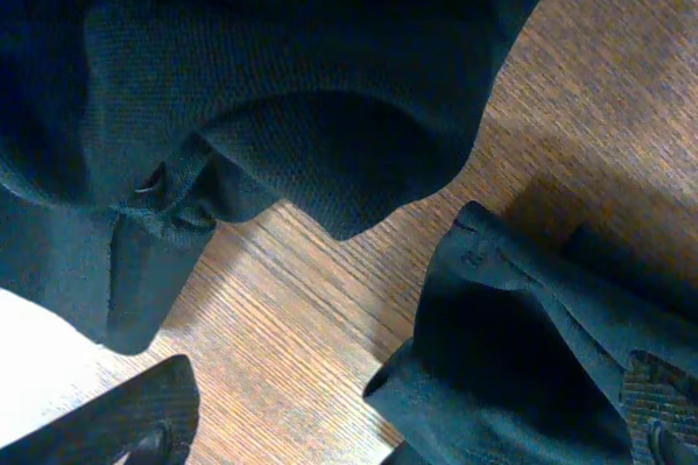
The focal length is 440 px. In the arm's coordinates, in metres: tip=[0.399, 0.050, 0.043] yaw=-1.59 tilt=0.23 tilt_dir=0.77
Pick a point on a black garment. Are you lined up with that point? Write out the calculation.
Black garment: pixel (198, 96)
Spot straight below the gripper: (433, 287)
Error right in the picture ≈ -0.030 m
Error up in the picture ≈ 0.057 m
Picture right, in the arm's axes = (cos(yaw), sin(yaw)) = (cos(-1.59), sin(-1.59)) = (-0.019, -1.000)
Picture up, in the arm's axes = (-sin(yaw), cos(yaw)) = (1.000, -0.019)
Move = error right × picture right + error up × picture up = -0.030 × (-0.019, -1.000) + 0.057 × (1.000, -0.019) = (0.058, 0.029) m
New position = tip + move = (0.399, 0.050) + (0.058, 0.029) = (0.457, 0.079) m
Distance to move = √(0.058² + 0.029²) = 0.065 m
Lined up (within 0.02 m)? 0.065 ≥ 0.02, so no
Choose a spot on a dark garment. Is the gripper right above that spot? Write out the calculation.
Dark garment: pixel (498, 390)
Spot straight below the gripper: (433, 287)
Error right in the picture ≈ 0.021 m
Error up in the picture ≈ -0.026 m
Picture right, in the arm's axes = (cos(yaw), sin(yaw)) = (cos(-1.59), sin(-1.59)) = (-0.019, -1.000)
Picture up, in the arm's axes = (-sin(yaw), cos(yaw)) = (1.000, -0.019)
Move = error right × picture right + error up × picture up = 0.021 × (-0.019, -1.000) + (-0.026) × (1.000, -0.019) = (-0.026, -0.021) m
New position = tip + move = (0.399, 0.050) + (-0.026, -0.021) = (0.373, 0.029) m
Distance to move = √((-0.026)² + (-0.021)²) = 0.033 m
Lined up (within 0.02 m)? 0.033 ≥ 0.02, so no
